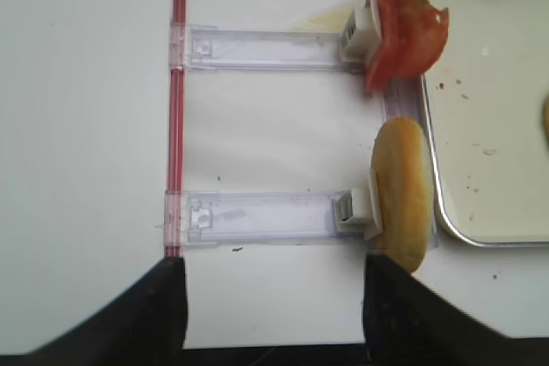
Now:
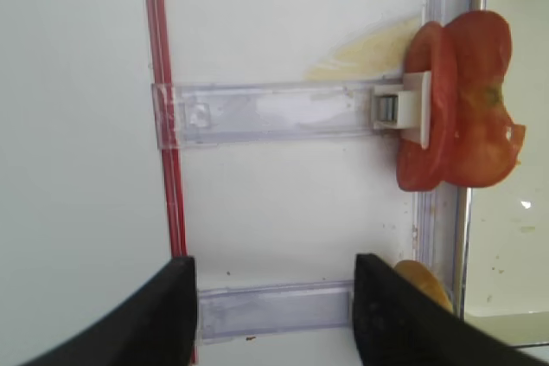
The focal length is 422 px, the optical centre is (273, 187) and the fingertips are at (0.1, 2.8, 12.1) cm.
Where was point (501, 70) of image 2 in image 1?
out of view
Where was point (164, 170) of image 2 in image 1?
[171, 87]
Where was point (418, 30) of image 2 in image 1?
out of view
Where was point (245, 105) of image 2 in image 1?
[240, 45]
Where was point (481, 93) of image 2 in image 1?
[414, 2]
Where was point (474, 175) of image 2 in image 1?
[422, 59]
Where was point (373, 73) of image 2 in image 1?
[338, 30]
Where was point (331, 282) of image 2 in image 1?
[317, 193]
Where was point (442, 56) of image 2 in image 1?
out of view
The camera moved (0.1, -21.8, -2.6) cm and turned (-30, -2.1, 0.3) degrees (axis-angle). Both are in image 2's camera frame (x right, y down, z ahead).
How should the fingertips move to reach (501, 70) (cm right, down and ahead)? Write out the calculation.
In image 1: out of view, so can't triangulate
Depth ≈ 21.1 cm
Right of the camera ≈ 11.2 cm
Down from the camera ≈ -5.8 cm
Offset = (right, down, depth) − fingertips = (11.2, -5.8, 21.1) − (0.1, 2.8, 12.1) = (11.1, -8.6, 9.0) cm
Would the fingertips close on that exact spot? no
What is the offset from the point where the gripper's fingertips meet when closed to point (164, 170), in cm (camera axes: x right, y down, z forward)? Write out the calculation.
In image 1: (171, 87)
Lens distortion: small
Without the rotation = (171, 87) rotated by (30, 2.1, -0.3) degrees = (155, -207)
Disparity in y = -207 − 170 = -377 px
Pixels from centre = -207 − 187 = -394 px
Depth = (focal length × move down − pixels from centre × move ahead) / disparity = (422 × (-21.8) − (-394) × (-2.6)) / (-377) = (-9199.6 − 1024.4) / (-377) = -10224 / (-377) = 27.1 cm
Right of the camera = (x − centre x) × depth / focal length = (164 − 273) × 27.1 / 422 = -7.0 cm
Down from the camera = (y − centre y) × depth / focal length = (170 − 187) × 27.1 / 422 = -1.1 cm
Offset = (right, down, depth) − fingertips = (-7.0, -1.1, 27.1) − (0.1, 2.8, 12.1) = (-7.1, -3.9, 15.0) cm
Would the fingertips close on that exact spot? no
